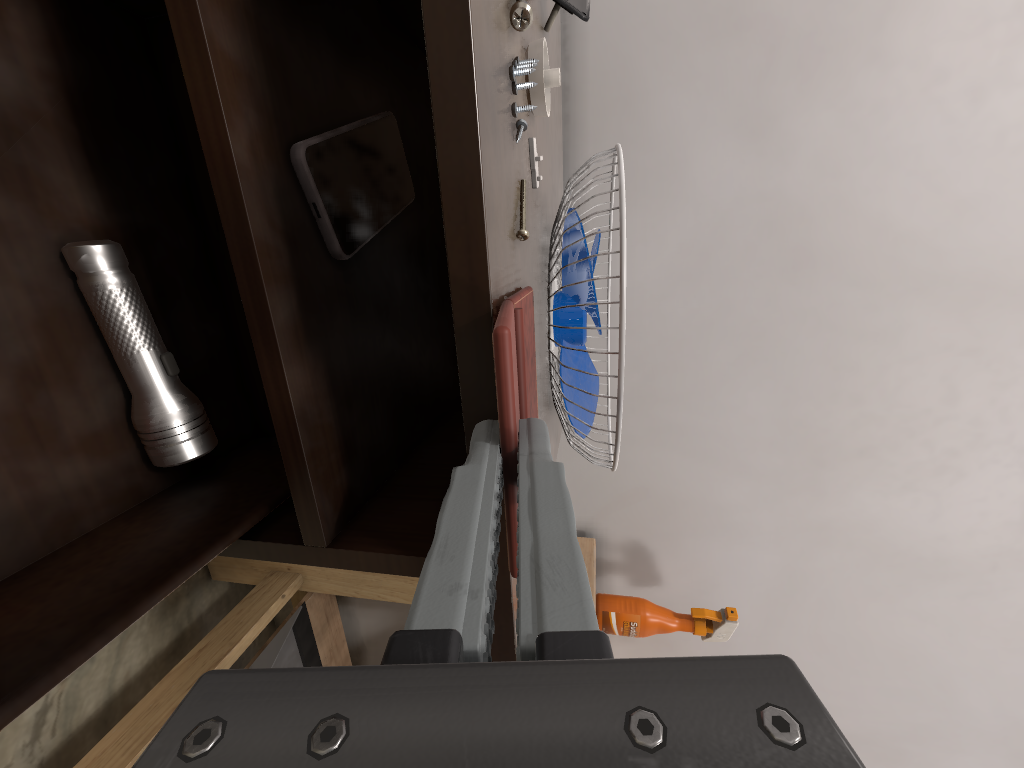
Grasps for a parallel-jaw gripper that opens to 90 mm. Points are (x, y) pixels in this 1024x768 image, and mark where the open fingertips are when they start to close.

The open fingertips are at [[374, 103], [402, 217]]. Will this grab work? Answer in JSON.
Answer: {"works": false, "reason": "off_balance"}

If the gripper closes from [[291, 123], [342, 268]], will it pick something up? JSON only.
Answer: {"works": false, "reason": "off_balance"}

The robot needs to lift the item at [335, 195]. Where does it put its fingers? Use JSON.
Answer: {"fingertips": [[340, 111], [381, 235]]}

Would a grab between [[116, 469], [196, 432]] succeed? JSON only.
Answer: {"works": false, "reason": "off_balance"}

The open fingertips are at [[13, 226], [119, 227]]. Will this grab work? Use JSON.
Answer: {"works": false, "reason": "slips"}

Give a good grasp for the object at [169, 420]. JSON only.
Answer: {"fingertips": [[77, 366], [169, 350]]}

